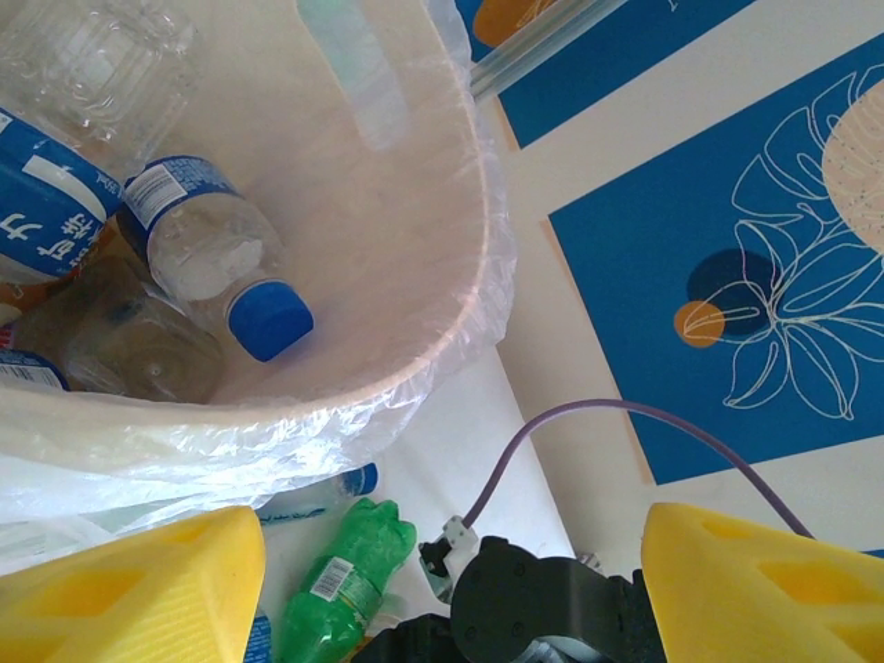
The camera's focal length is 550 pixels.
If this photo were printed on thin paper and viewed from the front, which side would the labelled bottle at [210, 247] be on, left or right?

left

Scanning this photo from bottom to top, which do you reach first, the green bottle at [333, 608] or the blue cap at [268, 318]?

the green bottle

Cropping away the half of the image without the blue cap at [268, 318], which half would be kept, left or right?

left

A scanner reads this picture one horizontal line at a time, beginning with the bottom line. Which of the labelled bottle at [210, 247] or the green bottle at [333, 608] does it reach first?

the green bottle

